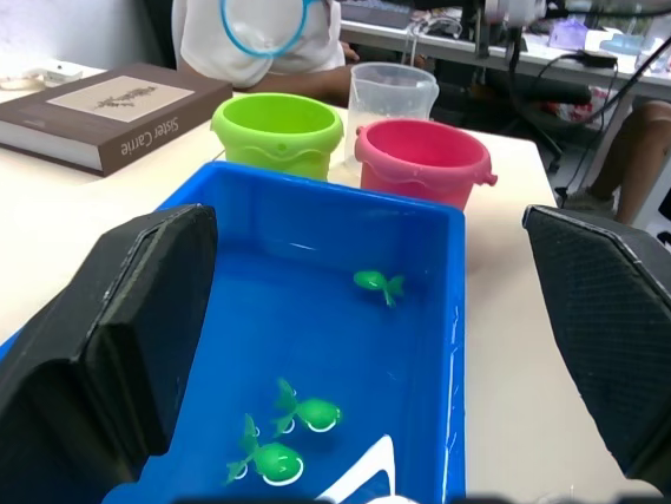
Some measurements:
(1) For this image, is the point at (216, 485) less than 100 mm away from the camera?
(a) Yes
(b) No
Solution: (b)
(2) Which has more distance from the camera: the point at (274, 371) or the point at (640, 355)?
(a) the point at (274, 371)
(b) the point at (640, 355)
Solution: (a)
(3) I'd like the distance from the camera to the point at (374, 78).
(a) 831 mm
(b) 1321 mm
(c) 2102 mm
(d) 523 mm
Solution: (d)
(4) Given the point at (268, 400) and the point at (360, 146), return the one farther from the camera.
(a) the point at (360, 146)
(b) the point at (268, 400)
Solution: (a)
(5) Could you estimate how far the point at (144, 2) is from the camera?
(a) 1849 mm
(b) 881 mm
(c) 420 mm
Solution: (b)
